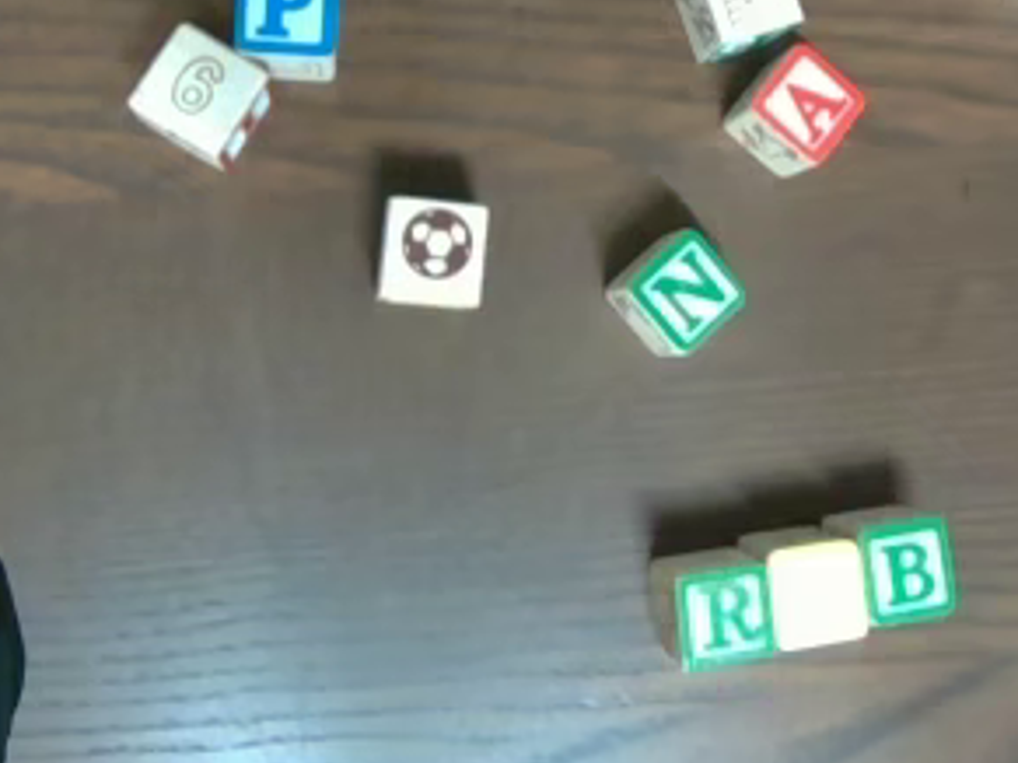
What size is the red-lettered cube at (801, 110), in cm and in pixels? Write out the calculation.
Physical size ≈ 3.6 cm
Opposite edges: (758, 155), (837, 75)
Size in the image = √((837 − 758)² + (155 − 75)²) = 112 px
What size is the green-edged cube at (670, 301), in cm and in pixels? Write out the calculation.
Physical size ≈ 3.4 cm
Opposite edges: (638, 330), (719, 258)
Size in the image = √((719 − 638)² + (330 − 258)²) = 108 px
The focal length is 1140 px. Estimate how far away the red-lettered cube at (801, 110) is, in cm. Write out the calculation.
Depth = focal length × physical size / size in the image = 1140 × 3.6 / 112 = 36.6 cm
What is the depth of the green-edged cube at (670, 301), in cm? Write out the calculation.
Depth = focal length × physical size / size in the image = 1140 × 3.4 / 108 = 35.9 cm
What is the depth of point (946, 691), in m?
0.384
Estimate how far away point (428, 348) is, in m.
0.366
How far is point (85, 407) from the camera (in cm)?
34.4
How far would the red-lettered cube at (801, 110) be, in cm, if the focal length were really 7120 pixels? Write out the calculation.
Depth = focal length × physical size / size in the image = 7120 × 3.6 / 112 = 228.9 cm
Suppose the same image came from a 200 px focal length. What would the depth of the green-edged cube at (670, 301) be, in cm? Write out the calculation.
Depth = focal length × physical size / size in the image = 200 × 3.4 / 108 = 6.3 cm
